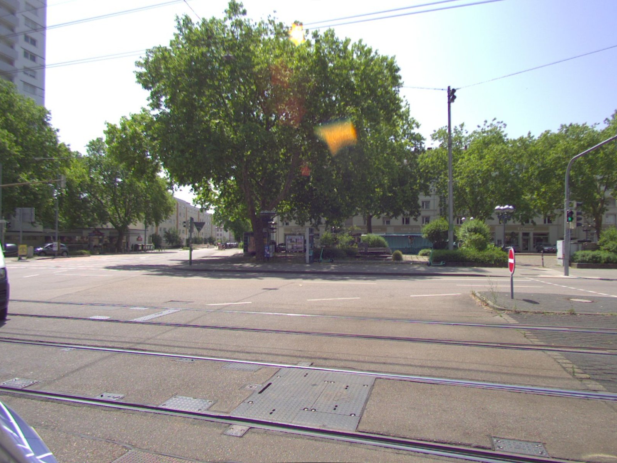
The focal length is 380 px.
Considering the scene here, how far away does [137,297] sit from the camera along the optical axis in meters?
10.3

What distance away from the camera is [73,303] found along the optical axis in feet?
30.6

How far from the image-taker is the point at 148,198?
211 feet

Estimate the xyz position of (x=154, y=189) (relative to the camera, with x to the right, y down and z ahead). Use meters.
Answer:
(-26.99, -7.15, 68.26)

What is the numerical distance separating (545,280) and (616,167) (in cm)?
4617

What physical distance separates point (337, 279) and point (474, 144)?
42.8m

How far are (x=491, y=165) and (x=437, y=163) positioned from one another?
6698 millimetres

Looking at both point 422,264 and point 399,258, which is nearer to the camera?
point 422,264

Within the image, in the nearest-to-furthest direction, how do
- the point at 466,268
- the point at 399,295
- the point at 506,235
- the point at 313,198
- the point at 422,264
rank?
the point at 399,295, the point at 466,268, the point at 422,264, the point at 313,198, the point at 506,235

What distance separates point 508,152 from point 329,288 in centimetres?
4166

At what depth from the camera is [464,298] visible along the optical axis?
9.98 m

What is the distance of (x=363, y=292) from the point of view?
37.7ft

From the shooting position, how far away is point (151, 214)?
6574cm

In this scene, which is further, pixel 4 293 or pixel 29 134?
pixel 29 134

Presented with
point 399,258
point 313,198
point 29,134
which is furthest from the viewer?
point 29,134

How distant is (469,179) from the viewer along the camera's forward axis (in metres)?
45.9

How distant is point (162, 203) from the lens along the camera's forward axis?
222 ft

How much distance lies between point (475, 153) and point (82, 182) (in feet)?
183

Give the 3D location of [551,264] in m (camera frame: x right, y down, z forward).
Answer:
(14.72, 1.96, 22.89)

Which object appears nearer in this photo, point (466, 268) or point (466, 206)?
point (466, 268)

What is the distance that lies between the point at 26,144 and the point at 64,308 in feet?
154

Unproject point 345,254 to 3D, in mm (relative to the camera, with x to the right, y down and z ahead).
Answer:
(3057, 1822, 31492)

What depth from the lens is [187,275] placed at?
61.3 feet
